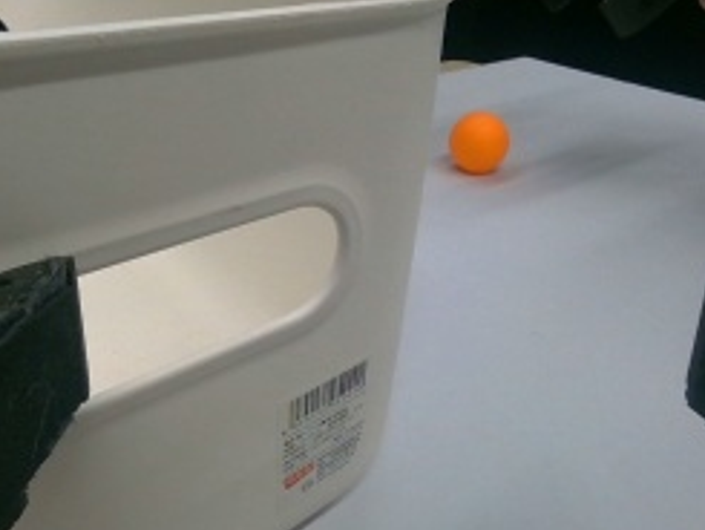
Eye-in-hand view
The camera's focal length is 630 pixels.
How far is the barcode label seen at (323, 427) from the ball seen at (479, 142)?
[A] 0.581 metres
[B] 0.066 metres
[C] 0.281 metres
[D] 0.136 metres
[C] 0.281 metres
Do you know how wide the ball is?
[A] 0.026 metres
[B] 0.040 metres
[B] 0.040 metres
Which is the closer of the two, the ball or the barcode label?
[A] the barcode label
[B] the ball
[A] the barcode label
